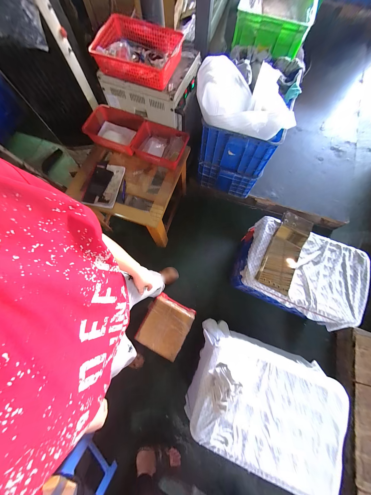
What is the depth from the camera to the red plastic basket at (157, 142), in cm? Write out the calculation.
Edges: (134, 139), (182, 155)
Real span parallel to the image plane ~ 28.0 cm
Span in pixels = sqrt((182 - 134)**2 + (155 - 139)**2) = 51 px
Focal length ~ 170 px
Distance from the camera = focal length * real span / span in pixels = 170 * 28.0 / 51 = 93.3 cm
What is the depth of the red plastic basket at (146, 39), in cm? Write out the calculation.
Edges: (94, 39), (178, 63)
Real span parallel to the image plane ~ 41.0 cm
Span in pixels = sqrt((178 - 94)**2 + (63 - 39)**2) = 87 px
Distance from the camera = focal length * real span / span in pixels = 170 * 41.0 / 87 = 80.1 cm
